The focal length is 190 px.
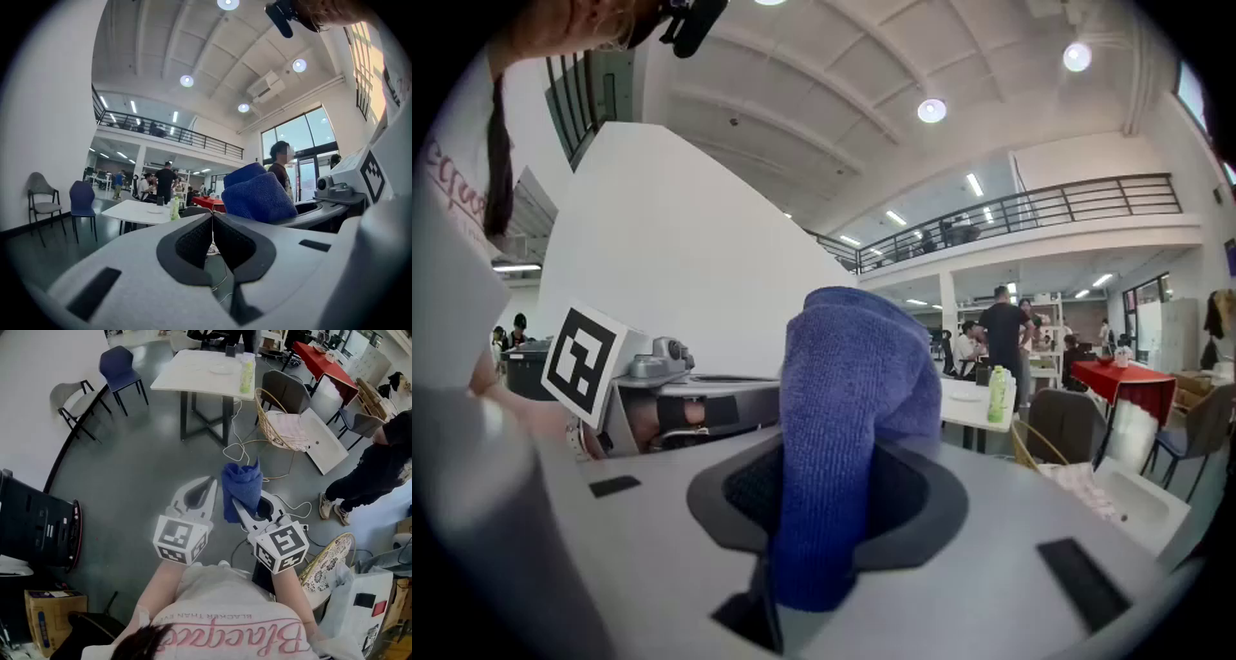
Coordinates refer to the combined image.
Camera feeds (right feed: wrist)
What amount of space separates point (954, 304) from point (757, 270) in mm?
3552

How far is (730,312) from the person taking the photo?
1847mm

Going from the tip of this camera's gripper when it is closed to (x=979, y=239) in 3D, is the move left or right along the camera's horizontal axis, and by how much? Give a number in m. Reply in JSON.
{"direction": "right", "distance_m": 3.154}

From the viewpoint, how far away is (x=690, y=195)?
1.523 metres

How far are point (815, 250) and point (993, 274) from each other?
387.7 cm

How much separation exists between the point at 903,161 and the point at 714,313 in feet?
18.786

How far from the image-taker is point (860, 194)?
5194 millimetres

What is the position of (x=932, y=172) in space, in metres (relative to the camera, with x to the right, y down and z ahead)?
(2.454, -3.742, 3.503)

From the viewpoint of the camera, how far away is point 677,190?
1.414 meters

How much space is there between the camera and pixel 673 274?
1.453 meters

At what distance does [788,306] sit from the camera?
2.304 m

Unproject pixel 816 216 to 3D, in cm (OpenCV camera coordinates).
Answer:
(-46.4, -436.5, 685.5)

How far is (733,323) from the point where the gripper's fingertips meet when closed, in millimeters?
2010

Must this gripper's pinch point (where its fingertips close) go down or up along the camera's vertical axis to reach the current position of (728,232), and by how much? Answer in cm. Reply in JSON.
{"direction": "up", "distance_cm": 111.5}

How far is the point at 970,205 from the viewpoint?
5042 mm

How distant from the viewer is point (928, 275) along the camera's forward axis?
12.680 feet

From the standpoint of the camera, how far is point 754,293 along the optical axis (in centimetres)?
202.1

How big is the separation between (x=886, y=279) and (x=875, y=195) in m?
2.596

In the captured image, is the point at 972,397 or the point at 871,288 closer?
the point at 972,397

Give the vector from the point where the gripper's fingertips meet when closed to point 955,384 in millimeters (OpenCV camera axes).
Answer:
(877, 311, 1061)

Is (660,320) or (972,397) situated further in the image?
(660,320)

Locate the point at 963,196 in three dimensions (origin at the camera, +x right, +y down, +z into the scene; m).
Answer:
(4.358, -4.330, 4.785)

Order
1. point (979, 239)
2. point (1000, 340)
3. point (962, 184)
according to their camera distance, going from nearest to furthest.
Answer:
point (1000, 340) < point (979, 239) < point (962, 184)

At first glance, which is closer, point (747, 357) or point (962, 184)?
point (747, 357)

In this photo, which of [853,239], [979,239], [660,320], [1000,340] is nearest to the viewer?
[660,320]

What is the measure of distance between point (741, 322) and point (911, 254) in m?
4.372

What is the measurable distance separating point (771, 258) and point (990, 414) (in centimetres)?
237.4
